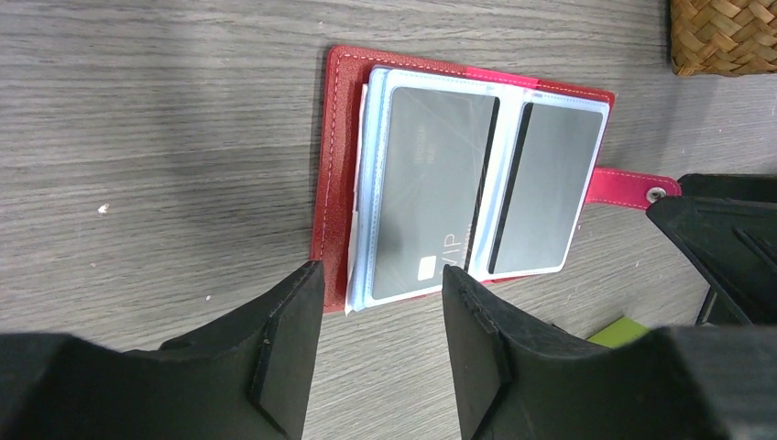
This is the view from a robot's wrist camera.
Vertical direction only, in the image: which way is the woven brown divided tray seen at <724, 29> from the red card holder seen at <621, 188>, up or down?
Up.
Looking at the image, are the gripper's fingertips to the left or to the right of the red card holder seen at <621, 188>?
Left.
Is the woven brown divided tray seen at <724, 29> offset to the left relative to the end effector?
Nope.
